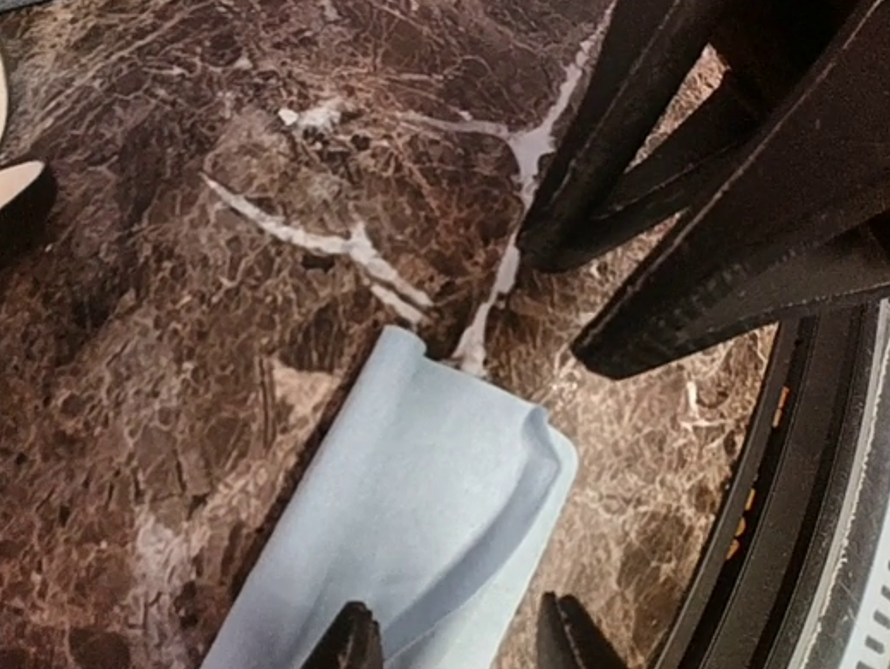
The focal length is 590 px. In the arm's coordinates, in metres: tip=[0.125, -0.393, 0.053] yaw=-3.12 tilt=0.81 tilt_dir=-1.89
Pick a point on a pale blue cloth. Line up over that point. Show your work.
Pale blue cloth: pixel (421, 513)
Going straight down, the gripper lands at: (403, 591)
Gap right in the image ≈ 0.004 m
Gap up in the image ≈ 0.020 m
Image right, in the arm's axes = (cos(yaw), sin(yaw)) = (cos(-3.12), sin(-3.12)) = (-1.000, -0.022)
Image up, in the arm's axes = (-sin(yaw), cos(yaw)) = (0.022, -1.000)
Move = gap right * image right + gap up * image up = 0.004 * (-1.000, -0.022) + 0.020 * (0.022, -1.000) = (-0.004, -0.020) m
Goal = tip + move = (0.125, -0.393) + (-0.004, -0.020) = (0.121, -0.413) m
Length of the move = sqrt((-0.004)^2 + (-0.020)^2) = 0.02040 m
Lined up before moving (within 0.02 m)? 0.02040 >= 0.02, so no
